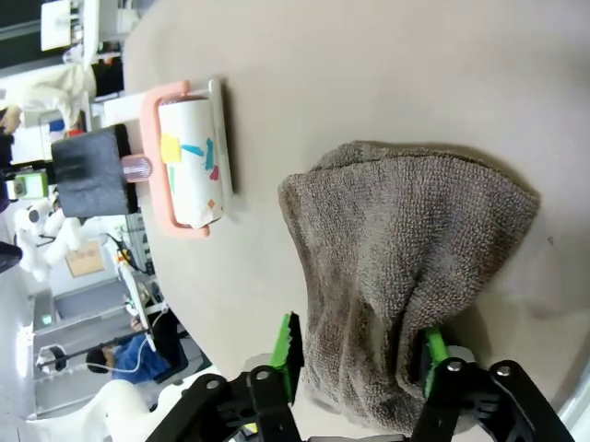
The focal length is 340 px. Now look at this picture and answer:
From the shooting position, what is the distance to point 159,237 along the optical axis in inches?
24.15

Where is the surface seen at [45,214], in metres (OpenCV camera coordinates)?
(-1.227, -0.085, 1.378)

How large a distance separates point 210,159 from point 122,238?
1.815 m

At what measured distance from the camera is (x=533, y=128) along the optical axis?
0.097 meters

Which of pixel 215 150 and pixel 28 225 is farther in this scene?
pixel 28 225

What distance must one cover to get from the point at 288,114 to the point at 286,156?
1.11 inches

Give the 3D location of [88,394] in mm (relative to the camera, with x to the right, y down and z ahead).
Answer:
(-2226, 1812, 2950)

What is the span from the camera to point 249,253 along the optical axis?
30.6 cm

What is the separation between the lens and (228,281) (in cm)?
37.1

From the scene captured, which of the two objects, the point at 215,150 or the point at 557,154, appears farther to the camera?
the point at 215,150

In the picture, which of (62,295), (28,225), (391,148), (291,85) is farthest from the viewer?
(62,295)

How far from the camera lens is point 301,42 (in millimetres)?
180

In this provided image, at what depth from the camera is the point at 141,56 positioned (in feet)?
1.493

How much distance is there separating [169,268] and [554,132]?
24.37 inches

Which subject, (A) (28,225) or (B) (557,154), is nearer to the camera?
(B) (557,154)

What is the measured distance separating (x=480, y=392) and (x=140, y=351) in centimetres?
247.5

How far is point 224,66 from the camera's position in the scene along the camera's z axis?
0.258 meters

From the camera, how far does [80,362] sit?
3.310 meters

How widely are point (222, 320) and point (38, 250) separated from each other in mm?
1698

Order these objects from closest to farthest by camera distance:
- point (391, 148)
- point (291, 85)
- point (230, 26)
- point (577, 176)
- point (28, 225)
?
point (577, 176), point (391, 148), point (291, 85), point (230, 26), point (28, 225)

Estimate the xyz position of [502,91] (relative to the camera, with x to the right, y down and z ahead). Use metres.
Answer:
(0.081, -0.053, 0.102)

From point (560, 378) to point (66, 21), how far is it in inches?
205.15

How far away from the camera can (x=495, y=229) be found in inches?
4.10
